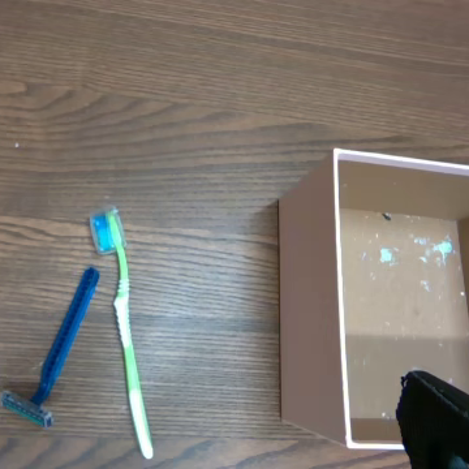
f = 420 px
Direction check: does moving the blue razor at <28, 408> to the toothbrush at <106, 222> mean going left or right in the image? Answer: Right.
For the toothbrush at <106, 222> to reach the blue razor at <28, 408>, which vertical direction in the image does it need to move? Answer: Down.
